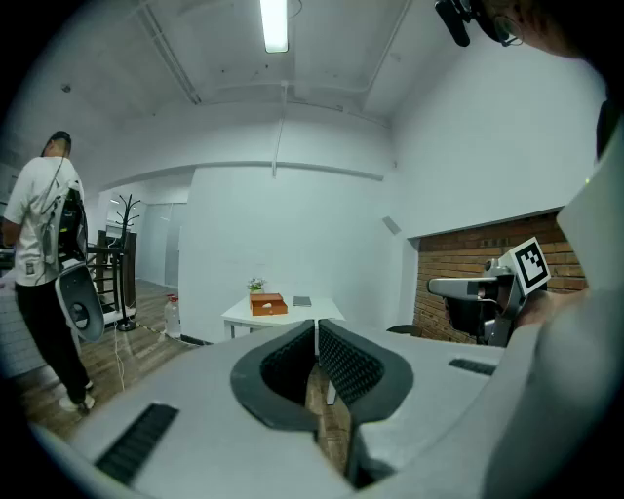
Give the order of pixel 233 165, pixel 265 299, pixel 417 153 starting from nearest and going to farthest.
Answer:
pixel 265 299 < pixel 417 153 < pixel 233 165

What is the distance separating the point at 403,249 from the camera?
145.2 centimetres

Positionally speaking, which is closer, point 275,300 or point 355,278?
point 275,300

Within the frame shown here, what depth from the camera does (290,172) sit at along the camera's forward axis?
5.116 feet

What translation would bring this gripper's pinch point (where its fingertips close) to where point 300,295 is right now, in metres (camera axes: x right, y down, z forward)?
(-0.138, 0.444, 1.376)

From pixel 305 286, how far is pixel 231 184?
4.670 ft

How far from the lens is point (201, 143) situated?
143.2 cm

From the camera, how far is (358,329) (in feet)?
0.284

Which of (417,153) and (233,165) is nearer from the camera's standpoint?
(417,153)

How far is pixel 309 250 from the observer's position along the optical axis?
1.522m

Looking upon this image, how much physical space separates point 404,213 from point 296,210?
1.219 metres

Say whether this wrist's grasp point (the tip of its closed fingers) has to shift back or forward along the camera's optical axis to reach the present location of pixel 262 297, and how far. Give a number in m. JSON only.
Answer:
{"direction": "forward", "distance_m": 0.988}

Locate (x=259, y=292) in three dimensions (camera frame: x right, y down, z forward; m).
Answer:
(-0.494, 0.415, 1.287)

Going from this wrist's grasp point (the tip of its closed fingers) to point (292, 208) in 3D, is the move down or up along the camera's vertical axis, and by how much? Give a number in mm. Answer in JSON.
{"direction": "up", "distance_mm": 484}

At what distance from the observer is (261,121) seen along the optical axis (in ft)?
4.997

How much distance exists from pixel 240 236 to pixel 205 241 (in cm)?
43.9

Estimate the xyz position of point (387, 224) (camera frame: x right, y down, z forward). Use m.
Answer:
(0.862, -0.274, 1.594)

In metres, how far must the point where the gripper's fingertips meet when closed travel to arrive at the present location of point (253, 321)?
0.912

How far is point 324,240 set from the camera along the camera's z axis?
154.1 cm

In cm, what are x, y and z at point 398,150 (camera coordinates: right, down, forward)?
(110.3, -127.1, 155.1)

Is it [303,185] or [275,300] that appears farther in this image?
[303,185]

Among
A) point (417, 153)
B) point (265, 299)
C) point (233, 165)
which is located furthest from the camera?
point (233, 165)

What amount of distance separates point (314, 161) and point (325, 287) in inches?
55.32

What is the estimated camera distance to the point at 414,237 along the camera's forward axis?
53.18 inches

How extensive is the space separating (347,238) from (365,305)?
78.0 cm

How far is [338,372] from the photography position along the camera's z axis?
0.074m

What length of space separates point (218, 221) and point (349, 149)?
1756 mm
